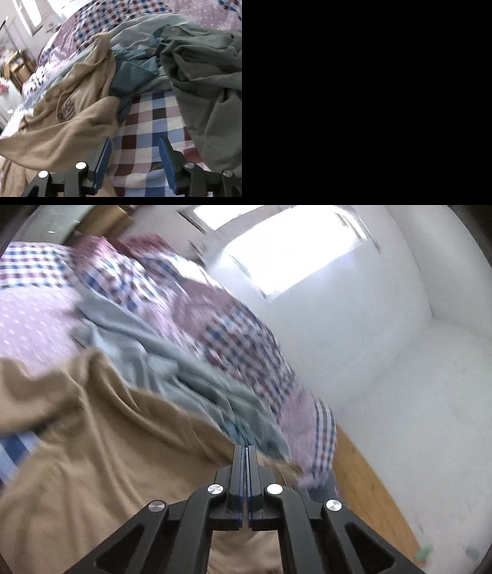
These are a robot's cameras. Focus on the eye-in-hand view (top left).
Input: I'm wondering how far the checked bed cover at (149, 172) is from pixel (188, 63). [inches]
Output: 6.2 inches.
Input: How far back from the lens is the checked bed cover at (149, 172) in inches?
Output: 6.0 inches.
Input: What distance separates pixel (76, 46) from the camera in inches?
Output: 27.7 inches.
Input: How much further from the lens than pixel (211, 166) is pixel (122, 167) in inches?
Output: 2.6 inches.
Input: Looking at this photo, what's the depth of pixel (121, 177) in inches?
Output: 6.1 inches.
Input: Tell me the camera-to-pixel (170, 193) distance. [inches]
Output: 4.5 inches.
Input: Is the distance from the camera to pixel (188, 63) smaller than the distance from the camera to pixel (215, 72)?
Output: No.
